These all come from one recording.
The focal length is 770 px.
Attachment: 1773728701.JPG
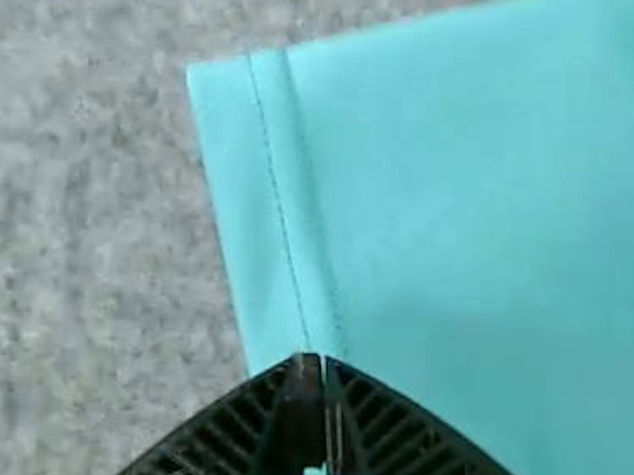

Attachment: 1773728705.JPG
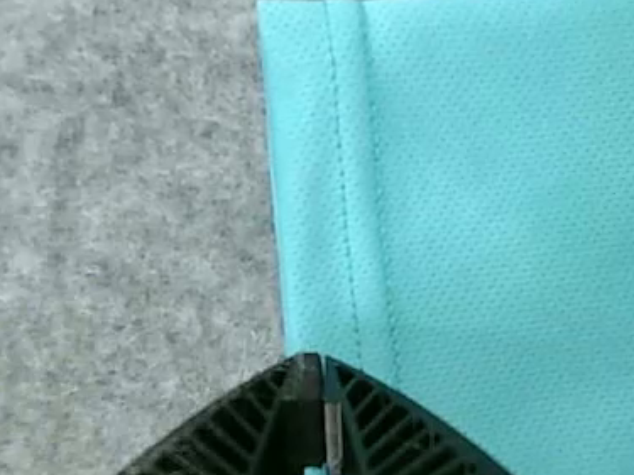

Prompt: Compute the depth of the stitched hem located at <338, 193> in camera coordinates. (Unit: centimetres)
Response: Approx. 13.8 cm.

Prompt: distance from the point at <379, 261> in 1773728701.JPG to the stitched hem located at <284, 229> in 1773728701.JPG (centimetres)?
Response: Approx. 2.0 cm.

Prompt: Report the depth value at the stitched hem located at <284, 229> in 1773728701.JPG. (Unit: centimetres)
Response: Approx. 15.5 cm.

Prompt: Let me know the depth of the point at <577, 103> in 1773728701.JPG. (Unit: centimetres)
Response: Approx. 15.2 cm.

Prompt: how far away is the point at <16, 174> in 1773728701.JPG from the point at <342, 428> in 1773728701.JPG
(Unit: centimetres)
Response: Approx. 9.0 cm.

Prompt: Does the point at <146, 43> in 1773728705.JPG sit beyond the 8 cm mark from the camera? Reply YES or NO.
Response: YES.

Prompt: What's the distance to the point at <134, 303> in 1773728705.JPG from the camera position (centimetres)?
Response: Approx. 14.7 cm.

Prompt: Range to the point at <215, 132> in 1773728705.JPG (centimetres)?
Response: Approx. 14.8 cm.

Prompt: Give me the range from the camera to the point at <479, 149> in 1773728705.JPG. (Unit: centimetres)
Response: Approx. 14.0 cm.

